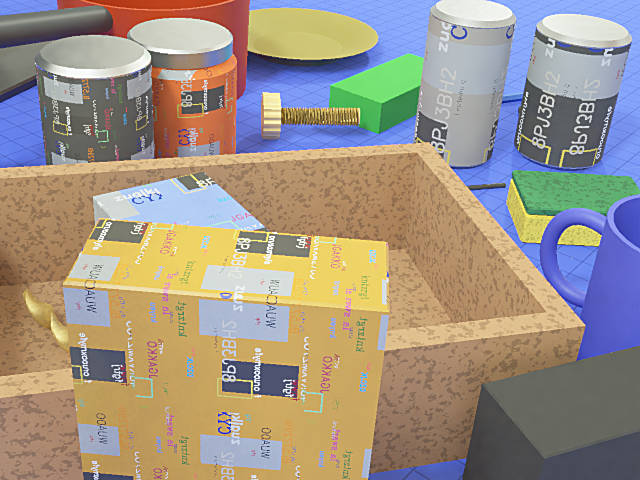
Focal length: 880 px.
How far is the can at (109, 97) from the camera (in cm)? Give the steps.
Physical size ≈ 7.1 cm
Edges: (39, 101), (151, 95)
Size in pixels = √((151 − 39)² + (101 − 95)²) = 112 px
Distance = focal length × physical size ÷ size in pixels = 880 × 7.1 ÷ 112 = 55.8 cm
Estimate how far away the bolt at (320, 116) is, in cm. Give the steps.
Physical size ≈ 8.4 cm
Edges: (261, 116), (359, 116)
Size in pixels = 359 − 261 = 98 px
Distance = focal length × physical size ÷ size in pixels = 880 × 8.4 ÷ 98 = 75.4 cm
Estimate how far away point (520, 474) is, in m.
0.363
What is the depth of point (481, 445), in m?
0.390
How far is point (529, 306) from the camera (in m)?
0.431
